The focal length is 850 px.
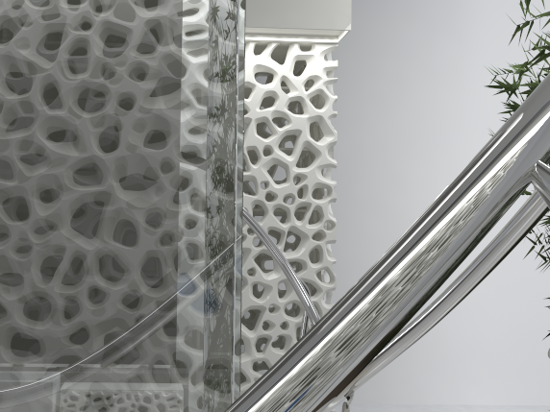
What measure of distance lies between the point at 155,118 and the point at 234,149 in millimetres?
170

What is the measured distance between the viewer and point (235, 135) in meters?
1.71

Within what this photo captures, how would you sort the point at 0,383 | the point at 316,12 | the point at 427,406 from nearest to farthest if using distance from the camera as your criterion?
the point at 0,383 < the point at 316,12 < the point at 427,406

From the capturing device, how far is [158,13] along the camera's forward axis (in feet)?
5.59

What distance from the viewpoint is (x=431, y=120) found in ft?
29.7

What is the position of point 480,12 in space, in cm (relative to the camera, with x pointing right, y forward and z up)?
(214, 920, 203)

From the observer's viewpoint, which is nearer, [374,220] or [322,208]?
[322,208]

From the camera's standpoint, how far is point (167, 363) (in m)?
1.67

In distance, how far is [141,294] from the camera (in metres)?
1.67

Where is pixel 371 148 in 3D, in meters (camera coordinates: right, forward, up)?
(0.99, 8.93, 0.60)

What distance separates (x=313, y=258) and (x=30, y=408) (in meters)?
5.23

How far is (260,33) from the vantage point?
645cm

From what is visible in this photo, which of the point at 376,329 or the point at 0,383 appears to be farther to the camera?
the point at 0,383

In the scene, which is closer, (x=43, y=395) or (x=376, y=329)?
(x=376, y=329)

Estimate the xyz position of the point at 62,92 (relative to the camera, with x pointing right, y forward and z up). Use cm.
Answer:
(-42, 166, 23)

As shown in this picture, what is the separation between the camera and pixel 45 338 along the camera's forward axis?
1.63 metres

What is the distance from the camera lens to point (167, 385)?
1666mm

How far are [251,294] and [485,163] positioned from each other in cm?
560

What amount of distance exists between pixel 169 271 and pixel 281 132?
4.86m

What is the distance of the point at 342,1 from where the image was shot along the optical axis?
6200 millimetres

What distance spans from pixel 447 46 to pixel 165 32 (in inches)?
307

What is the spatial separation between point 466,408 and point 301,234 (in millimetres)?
3320

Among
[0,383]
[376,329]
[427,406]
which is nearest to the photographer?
[376,329]
